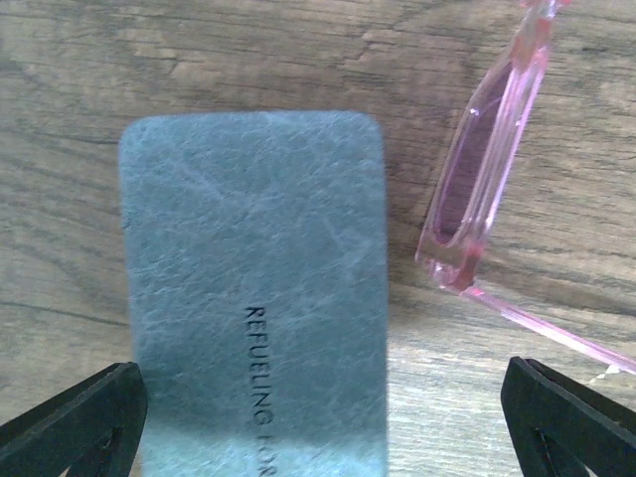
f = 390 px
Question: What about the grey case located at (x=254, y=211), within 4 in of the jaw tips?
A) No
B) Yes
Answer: B

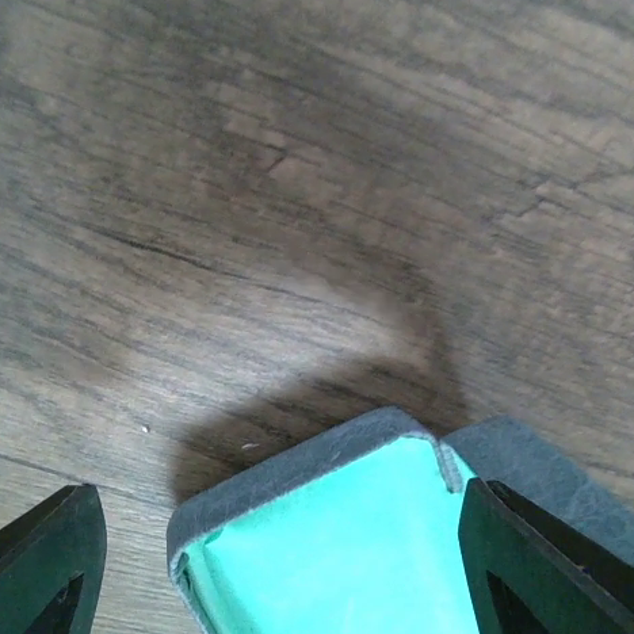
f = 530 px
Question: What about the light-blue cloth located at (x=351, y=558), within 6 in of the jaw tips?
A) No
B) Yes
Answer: B

